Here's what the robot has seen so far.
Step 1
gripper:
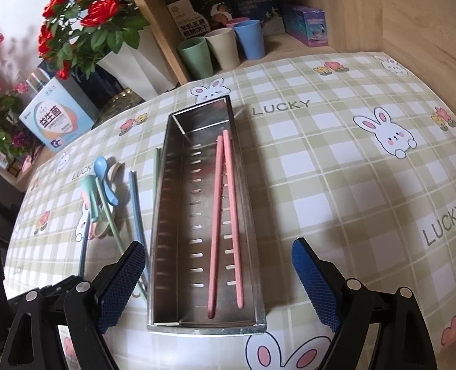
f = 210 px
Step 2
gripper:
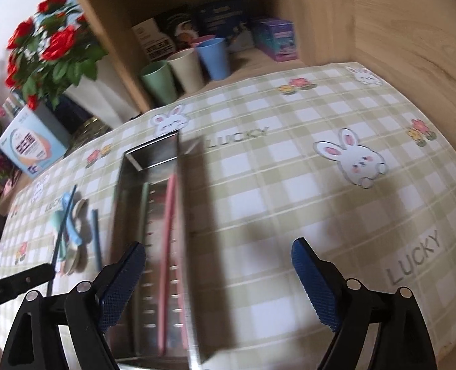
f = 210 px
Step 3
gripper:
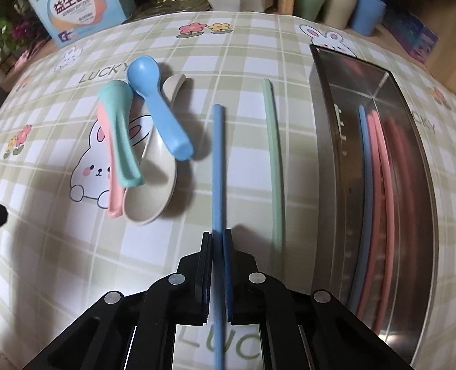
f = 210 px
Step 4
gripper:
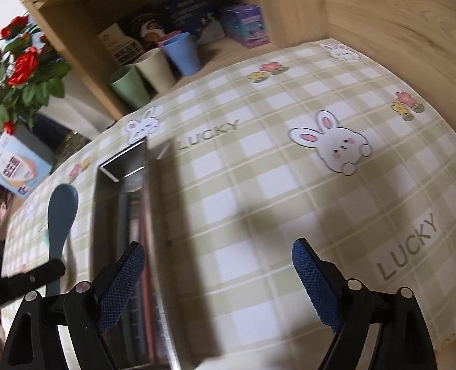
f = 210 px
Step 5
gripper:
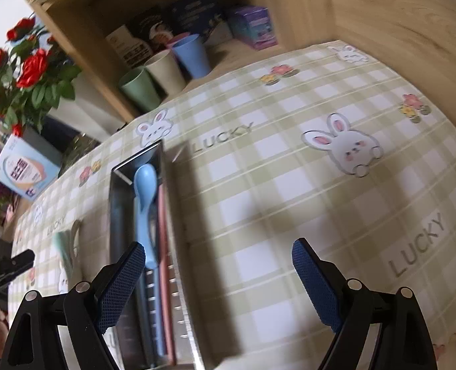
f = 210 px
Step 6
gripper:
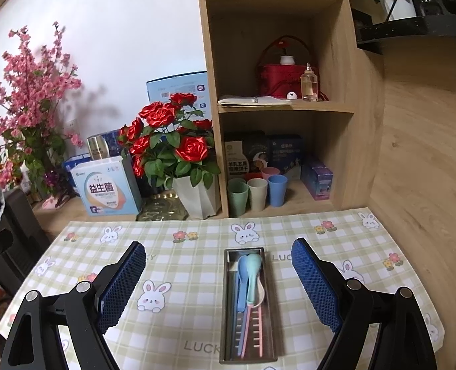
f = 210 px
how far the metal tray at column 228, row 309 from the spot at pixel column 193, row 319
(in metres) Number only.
0.075
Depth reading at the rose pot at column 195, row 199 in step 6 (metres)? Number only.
0.655
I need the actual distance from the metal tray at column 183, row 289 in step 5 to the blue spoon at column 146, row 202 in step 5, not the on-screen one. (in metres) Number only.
0.133
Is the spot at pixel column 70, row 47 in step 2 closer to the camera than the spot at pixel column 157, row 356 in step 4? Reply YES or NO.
NO
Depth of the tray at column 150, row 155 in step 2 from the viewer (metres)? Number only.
0.291
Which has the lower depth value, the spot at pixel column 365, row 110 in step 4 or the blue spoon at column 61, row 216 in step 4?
blue spoon at column 61, row 216 in step 4
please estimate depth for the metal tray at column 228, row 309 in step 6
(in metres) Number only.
0.369
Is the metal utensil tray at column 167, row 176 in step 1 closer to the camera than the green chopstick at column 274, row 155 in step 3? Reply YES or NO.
NO
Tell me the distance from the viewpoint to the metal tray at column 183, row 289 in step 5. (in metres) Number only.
0.153
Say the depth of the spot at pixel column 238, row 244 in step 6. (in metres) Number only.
0.557
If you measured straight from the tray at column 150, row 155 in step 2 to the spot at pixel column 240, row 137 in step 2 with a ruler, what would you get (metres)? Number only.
0.135
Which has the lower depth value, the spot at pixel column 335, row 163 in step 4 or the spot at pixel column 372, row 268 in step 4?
spot at pixel column 372, row 268 in step 4
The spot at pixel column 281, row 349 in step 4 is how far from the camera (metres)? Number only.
0.125
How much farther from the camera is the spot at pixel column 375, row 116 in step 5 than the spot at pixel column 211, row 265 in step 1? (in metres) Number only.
0.034
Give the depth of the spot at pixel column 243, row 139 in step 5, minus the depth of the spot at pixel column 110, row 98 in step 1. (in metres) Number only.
-0.359
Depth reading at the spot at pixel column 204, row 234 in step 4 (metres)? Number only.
0.204
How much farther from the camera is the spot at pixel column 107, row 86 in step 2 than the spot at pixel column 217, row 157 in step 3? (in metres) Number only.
0.213
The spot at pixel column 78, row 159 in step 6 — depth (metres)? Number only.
0.864
